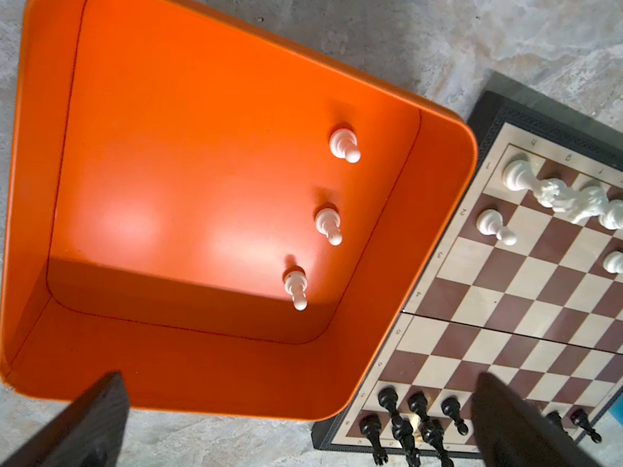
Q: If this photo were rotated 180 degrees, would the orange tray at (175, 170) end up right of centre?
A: yes
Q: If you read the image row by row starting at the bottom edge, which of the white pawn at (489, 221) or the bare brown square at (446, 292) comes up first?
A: the bare brown square
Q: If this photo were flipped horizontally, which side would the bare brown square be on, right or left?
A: left
